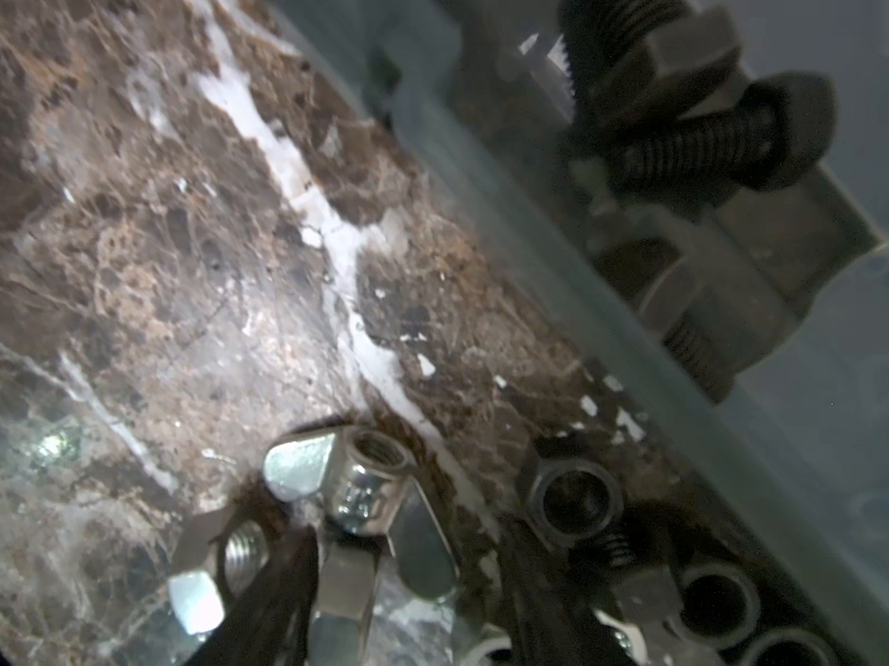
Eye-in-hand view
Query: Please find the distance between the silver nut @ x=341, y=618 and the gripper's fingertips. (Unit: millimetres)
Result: 21 millimetres
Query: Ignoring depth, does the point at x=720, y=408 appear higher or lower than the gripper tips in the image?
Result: Higher
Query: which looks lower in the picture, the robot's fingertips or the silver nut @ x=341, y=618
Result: The silver nut @ x=341, y=618
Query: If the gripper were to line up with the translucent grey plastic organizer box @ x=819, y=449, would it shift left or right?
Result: Right
